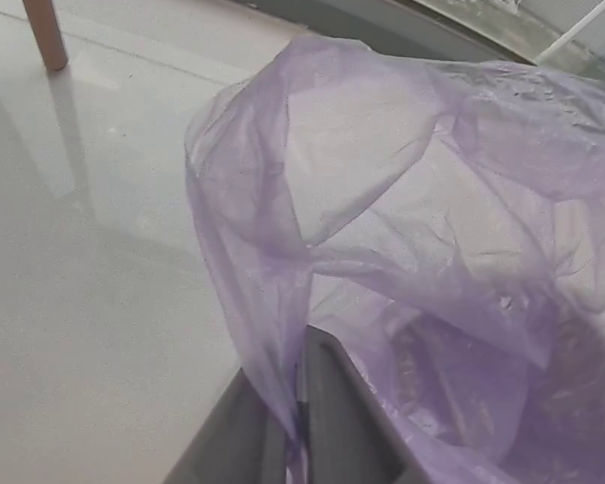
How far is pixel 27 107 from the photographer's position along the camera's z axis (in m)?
0.32

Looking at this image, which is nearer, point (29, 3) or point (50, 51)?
point (29, 3)

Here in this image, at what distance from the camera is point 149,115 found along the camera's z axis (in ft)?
1.20

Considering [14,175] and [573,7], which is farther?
[573,7]

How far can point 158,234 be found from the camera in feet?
1.14

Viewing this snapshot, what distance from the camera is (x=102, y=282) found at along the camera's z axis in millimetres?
321

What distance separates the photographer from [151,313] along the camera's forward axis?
0.33 m

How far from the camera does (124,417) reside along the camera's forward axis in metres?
0.30

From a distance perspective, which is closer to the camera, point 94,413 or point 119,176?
point 94,413

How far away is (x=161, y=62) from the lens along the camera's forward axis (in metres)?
0.38

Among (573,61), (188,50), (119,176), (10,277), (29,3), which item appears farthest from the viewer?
(573,61)

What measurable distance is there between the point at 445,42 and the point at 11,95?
56.5 cm

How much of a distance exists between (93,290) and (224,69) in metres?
0.28

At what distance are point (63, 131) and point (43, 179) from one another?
0.05 metres

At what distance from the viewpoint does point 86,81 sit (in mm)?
348

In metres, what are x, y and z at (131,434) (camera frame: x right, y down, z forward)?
(-0.137, 0.166, 0.304)

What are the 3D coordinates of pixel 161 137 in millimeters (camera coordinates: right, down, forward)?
(-142, -101, 367)

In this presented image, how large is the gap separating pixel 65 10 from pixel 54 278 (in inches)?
12.13

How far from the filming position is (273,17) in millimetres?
453

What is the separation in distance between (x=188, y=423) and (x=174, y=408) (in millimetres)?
17

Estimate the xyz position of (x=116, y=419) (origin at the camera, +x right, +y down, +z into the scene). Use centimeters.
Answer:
(-14.9, 15.4, 30.2)

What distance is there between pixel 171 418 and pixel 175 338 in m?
0.07

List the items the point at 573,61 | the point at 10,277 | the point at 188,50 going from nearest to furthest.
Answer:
the point at 10,277
the point at 188,50
the point at 573,61
